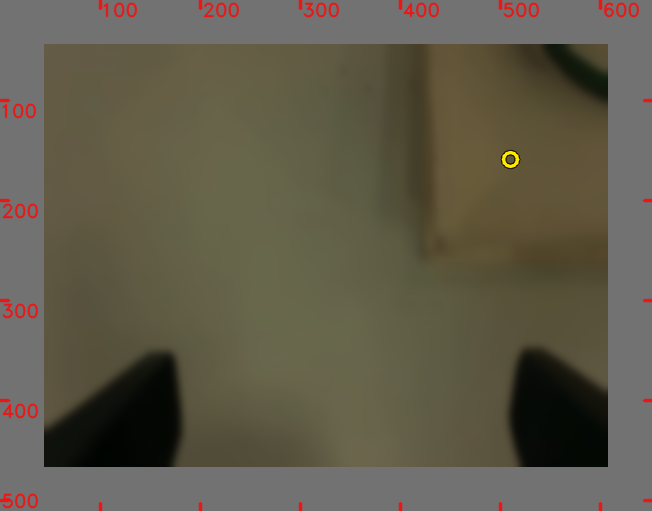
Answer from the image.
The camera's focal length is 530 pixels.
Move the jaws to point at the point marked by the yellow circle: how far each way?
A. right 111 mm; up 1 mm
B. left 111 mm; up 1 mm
A

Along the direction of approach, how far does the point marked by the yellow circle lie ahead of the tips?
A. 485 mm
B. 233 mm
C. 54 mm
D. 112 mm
B

